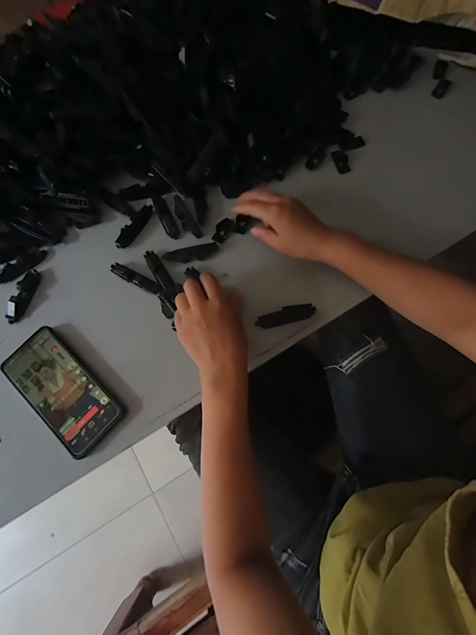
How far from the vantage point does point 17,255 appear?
0.427 m

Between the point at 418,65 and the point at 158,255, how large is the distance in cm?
56.7

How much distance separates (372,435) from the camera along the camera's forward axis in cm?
44.8

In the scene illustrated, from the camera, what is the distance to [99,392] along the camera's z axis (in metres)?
0.372

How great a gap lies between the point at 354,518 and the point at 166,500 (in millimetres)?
660

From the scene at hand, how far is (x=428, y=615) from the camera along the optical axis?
0.195 m

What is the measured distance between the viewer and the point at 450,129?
478 millimetres

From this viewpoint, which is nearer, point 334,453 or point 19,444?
point 19,444

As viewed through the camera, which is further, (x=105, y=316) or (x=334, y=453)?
(x=334, y=453)

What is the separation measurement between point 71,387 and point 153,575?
729 mm

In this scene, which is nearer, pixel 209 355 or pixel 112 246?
pixel 209 355

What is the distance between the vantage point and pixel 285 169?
1.510 ft

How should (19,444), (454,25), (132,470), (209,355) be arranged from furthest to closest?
(132,470) → (454,25) → (19,444) → (209,355)

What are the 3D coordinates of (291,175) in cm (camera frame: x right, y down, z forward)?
(8.4, -22.5, 46.0)

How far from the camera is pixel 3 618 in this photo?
2.618ft

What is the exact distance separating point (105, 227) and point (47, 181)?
9.2 centimetres

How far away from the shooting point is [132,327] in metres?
0.447

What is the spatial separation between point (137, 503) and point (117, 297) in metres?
0.704

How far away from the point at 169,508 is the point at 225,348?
29.84 inches

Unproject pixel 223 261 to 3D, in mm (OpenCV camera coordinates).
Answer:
(-22, -81, 425)

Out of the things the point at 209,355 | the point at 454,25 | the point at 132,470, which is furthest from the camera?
the point at 132,470

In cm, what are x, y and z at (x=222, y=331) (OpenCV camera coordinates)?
(-1.8, 1.5, 33.2)

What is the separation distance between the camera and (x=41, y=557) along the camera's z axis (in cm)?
82.2
